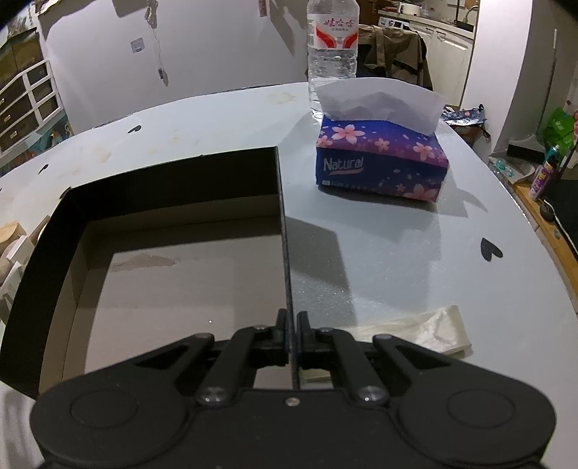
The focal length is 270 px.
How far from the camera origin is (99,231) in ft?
0.716

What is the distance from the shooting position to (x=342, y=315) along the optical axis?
0.556 feet

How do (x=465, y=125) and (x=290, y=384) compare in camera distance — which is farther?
(x=465, y=125)

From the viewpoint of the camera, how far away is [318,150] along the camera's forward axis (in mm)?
209

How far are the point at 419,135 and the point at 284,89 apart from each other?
0.312 meters

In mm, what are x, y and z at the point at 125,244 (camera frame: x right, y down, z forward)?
(-156, -5, 213)

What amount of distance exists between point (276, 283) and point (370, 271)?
0.068 m

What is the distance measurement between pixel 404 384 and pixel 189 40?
43.97 inches

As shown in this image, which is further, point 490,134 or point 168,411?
point 490,134

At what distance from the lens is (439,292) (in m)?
0.175

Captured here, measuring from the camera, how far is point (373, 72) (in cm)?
79.6

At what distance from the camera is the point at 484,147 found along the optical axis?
1178mm

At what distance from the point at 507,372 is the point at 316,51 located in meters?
0.374

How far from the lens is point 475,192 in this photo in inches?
9.54

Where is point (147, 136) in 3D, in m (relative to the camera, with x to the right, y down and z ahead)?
(-0.232, -0.179, 0.350)

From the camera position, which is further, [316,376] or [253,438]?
[316,376]

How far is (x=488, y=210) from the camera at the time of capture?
22.6cm

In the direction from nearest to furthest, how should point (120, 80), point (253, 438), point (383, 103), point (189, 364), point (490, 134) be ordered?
point (253, 438) → point (189, 364) → point (383, 103) → point (120, 80) → point (490, 134)

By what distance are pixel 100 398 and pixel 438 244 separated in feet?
0.761

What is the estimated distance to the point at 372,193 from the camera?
240 mm

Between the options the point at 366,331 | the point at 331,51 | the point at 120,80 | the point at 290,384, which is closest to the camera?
the point at 290,384

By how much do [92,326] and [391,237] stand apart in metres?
0.255

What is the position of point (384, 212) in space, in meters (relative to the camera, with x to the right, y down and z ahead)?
(0.078, -0.033, 0.225)
